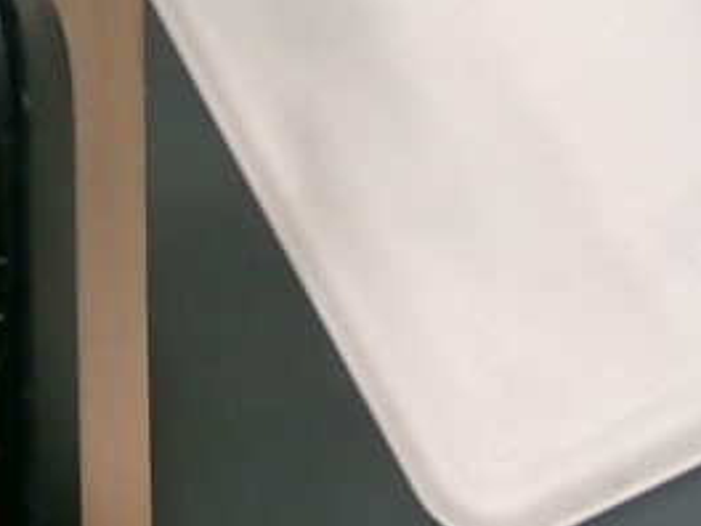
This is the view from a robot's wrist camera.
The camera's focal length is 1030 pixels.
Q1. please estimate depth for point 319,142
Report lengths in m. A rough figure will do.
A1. Looks like 0.39 meters.

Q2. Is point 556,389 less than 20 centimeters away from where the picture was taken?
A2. Nope.

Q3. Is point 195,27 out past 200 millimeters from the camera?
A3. Yep.

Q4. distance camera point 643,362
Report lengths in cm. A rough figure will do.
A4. 37 centimeters.

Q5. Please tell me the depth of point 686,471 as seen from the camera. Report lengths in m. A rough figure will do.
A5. 0.37 meters from the camera.

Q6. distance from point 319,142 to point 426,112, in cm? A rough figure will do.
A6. Around 4 centimeters, point to point.

